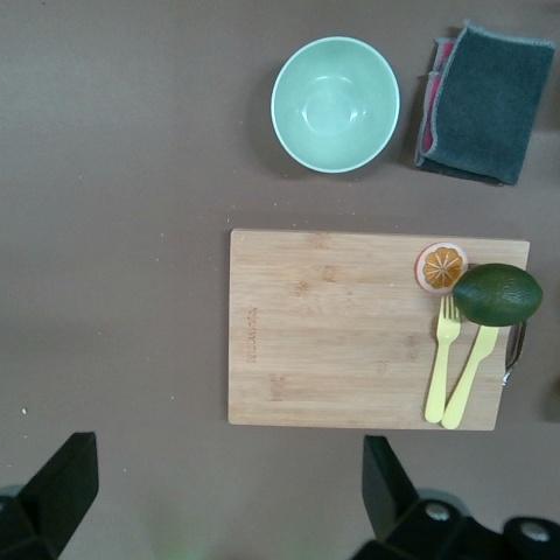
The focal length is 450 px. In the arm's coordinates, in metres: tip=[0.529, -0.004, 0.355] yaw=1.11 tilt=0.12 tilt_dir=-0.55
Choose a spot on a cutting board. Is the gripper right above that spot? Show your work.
Cutting board: pixel (333, 333)
Spot straight below the gripper: (254, 263)
Offset right in the image ≈ 0.090 m
Offset up in the image ≈ -0.084 m
Image right, in the arm's axes = (cos(yaw), sin(yaw)) = (cos(1.11), sin(1.11)) = (0.445, 0.896)
Image up, in the arm's axes = (-sin(yaw), cos(yaw)) = (-0.896, 0.445)
Move = offset right × image right + offset up × image up = 0.090 × (0.445, 0.896) + (-0.084) × (-0.896, 0.445) = (0.115, 0.043) m
Target = tip + move = (0.529, -0.004) + (0.115, 0.043) = (0.644, 0.039) m
Length of the move = √(0.115² + 0.043²) = 0.123 m
Lined up (within 0.02 m)? 0.123 ≥ 0.02, so no
